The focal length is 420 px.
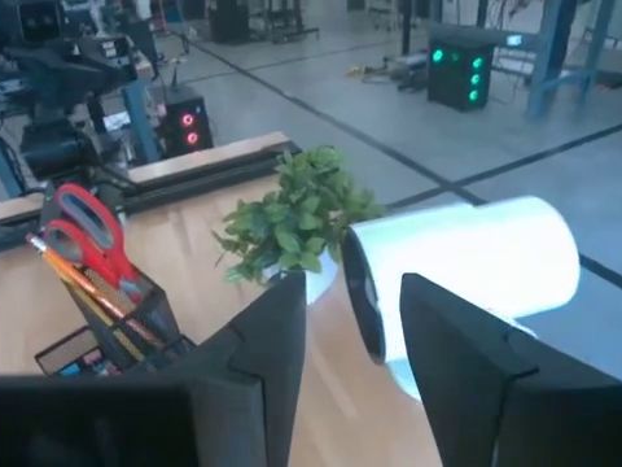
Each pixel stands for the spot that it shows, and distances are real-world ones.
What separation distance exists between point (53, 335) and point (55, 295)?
7.8 centimetres

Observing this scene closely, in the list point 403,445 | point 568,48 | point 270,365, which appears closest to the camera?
point 270,365

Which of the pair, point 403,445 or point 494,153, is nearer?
point 403,445

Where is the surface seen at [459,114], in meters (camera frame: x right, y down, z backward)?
(1.193, -0.954, -3.365)

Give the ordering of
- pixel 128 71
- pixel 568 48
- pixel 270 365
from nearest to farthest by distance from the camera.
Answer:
1. pixel 270 365
2. pixel 128 71
3. pixel 568 48

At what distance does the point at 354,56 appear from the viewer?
4.93 metres

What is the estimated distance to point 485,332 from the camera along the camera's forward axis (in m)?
0.07

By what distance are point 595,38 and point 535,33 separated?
0.47 metres

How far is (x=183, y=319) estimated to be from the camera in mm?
468

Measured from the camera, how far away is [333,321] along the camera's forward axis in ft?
1.46

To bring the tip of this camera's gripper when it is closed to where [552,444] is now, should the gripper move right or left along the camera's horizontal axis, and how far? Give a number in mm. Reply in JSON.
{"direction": "right", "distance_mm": 19}

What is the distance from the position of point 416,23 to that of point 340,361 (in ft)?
15.79

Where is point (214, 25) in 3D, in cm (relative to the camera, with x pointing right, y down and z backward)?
(-111.6, -240.5, -482.8)

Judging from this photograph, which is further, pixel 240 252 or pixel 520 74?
pixel 520 74

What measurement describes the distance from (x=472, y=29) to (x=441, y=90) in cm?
51.5

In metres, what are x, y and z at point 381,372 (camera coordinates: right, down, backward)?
(0.065, 0.128, -0.386)

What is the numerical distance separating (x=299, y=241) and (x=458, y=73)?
3.45 metres

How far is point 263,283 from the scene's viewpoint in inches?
16.76

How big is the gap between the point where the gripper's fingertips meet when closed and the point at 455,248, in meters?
0.20

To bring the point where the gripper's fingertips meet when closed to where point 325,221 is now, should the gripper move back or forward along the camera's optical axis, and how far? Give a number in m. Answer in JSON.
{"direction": "forward", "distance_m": 0.278}

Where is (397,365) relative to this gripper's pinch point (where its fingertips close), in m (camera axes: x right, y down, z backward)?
(0.068, 0.101, -0.273)

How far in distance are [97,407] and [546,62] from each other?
3.75 meters

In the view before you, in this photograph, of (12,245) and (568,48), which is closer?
(12,245)

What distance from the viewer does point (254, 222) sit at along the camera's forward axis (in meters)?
0.40

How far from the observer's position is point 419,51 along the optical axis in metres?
4.39

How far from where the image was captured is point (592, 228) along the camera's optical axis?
1973 mm

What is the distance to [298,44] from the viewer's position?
199.55 inches
